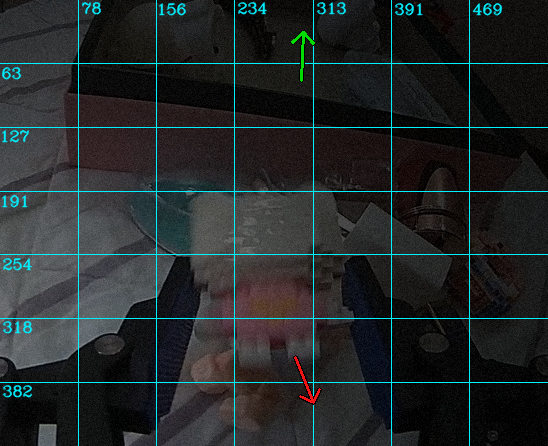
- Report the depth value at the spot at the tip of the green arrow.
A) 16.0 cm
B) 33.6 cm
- B
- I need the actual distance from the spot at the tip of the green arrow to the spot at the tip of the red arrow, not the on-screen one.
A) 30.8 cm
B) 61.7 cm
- A
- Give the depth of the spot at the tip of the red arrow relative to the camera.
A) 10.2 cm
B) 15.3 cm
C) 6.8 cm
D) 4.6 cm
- B
